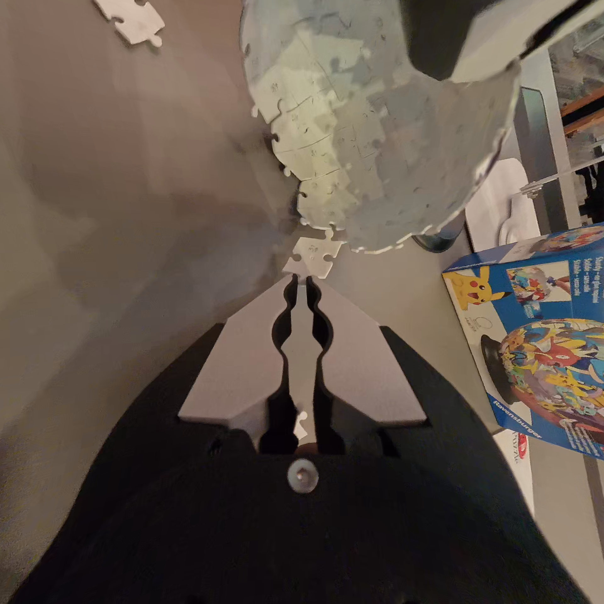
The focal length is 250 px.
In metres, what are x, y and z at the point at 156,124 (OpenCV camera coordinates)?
(-0.083, -0.101, 0.144)

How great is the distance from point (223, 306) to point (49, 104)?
0.13 meters

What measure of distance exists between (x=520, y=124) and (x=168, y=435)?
1.747 feet

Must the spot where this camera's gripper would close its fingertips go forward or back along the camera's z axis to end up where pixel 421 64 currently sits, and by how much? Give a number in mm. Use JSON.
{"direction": "back", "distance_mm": 84}

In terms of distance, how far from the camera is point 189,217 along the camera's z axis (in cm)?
14.9

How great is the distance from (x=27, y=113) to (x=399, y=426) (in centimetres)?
20.2

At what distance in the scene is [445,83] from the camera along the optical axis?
12.5 centimetres

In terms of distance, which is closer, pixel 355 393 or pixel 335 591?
pixel 335 591

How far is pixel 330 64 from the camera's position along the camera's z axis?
143 millimetres

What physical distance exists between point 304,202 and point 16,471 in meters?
0.20

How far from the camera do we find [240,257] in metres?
0.16

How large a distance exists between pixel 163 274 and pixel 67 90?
3.92 inches

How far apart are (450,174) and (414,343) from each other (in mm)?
153

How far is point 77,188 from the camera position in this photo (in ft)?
0.41

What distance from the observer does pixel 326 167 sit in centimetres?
17.5

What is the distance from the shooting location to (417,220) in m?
0.14

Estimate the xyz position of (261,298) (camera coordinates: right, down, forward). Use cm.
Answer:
(-1.8, -0.2, 11.0)

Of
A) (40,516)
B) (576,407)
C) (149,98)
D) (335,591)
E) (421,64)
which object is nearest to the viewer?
(335,591)

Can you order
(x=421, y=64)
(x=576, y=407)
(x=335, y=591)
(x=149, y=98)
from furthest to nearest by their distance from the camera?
(x=576, y=407), (x=149, y=98), (x=421, y=64), (x=335, y=591)

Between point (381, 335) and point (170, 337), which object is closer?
point (381, 335)

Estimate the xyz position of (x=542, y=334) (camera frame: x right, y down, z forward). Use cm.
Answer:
(19.9, 2.7, 20.9)

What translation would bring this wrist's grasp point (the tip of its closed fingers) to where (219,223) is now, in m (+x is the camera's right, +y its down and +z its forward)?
(-0.052, -0.034, 0.005)

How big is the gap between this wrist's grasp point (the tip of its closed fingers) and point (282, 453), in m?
0.12

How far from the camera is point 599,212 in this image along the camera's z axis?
1.23 metres

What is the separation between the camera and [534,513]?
0.31m

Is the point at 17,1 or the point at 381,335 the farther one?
the point at 17,1

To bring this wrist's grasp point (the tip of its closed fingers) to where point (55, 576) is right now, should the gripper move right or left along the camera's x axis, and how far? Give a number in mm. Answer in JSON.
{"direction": "left", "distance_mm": 40}
